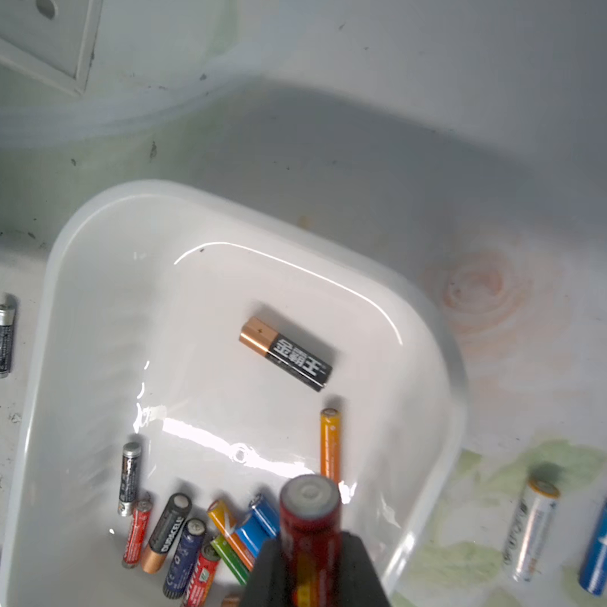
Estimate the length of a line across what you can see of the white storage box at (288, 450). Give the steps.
Physical span ~ 16.9 cm
Edges: (24, 411), (447, 474)
Apparent span = sqrt((447 - 24)**2 + (474 - 411)**2) = 428 px
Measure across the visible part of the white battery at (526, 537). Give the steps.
Physical span ~ 5.0 cm
Edges: (513, 578), (544, 481)
Apparent span = sqrt((544 - 513)**2 + (578 - 481)**2) = 102 px
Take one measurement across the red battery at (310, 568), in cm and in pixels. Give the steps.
Physical span ~ 1.1 cm
Edges: (287, 568), (338, 568)
Apparent span = 338 - 287 = 51 px
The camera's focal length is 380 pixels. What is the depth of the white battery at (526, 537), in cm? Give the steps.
Depth = focal length * physical span / apparent span = 380 * 5.0 / 102 = 18.6 cm
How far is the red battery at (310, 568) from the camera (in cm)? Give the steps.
Depth = focal length * physical span / apparent span = 380 * 1.1 / 51 = 8.2 cm
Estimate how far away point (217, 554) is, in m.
0.230
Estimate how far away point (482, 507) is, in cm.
20.2
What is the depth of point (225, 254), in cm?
20.0
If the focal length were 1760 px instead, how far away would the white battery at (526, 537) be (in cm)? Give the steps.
Depth = focal length * physical span / apparent span = 1760 * 5.0 / 102 = 86.3 cm
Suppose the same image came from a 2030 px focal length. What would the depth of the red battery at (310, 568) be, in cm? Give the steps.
Depth = focal length * physical span / apparent span = 2030 * 1.1 / 51 = 43.8 cm
